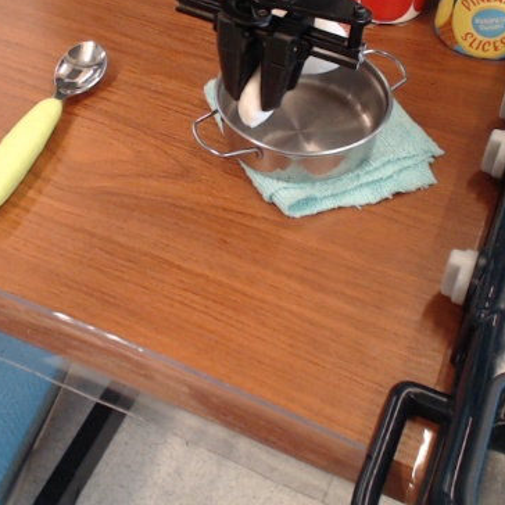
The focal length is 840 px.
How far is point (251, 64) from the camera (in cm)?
45.2
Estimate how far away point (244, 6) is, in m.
0.42
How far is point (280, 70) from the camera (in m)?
0.42
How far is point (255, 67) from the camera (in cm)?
46.0
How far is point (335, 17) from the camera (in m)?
0.40
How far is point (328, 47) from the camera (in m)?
0.41
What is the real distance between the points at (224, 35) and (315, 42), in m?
0.05
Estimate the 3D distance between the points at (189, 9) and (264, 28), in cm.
4.3
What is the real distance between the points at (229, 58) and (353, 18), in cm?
7.1
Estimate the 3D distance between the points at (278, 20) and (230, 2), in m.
0.03
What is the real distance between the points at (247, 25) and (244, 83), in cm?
3.9
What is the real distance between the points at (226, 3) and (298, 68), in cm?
5.3
